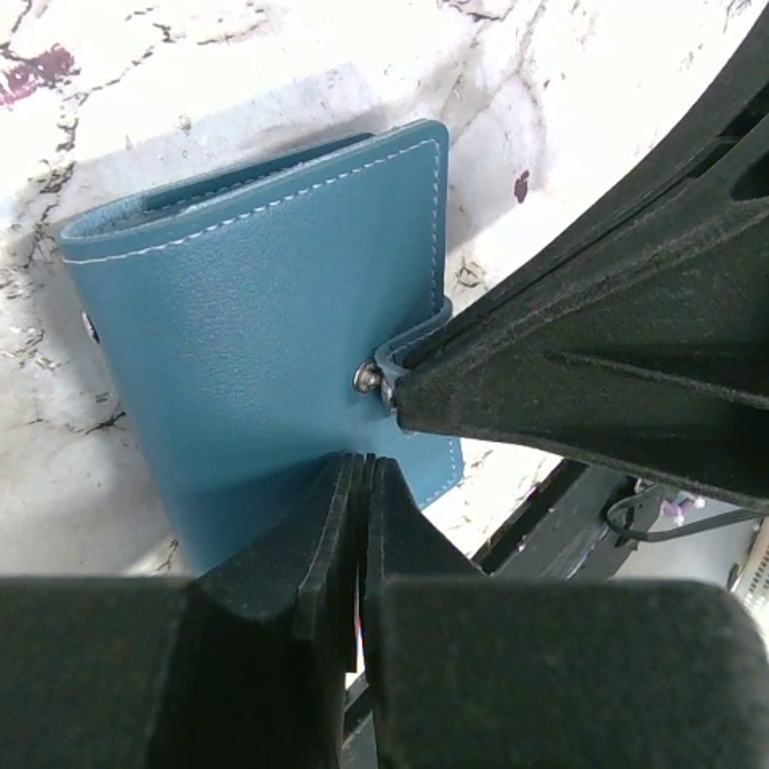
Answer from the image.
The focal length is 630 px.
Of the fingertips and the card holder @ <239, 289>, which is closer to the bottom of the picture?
The fingertips are closer to the bottom edge than the card holder @ <239, 289>.
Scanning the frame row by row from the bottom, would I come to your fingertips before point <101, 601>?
No.
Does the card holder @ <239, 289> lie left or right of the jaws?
Left, no doubt.
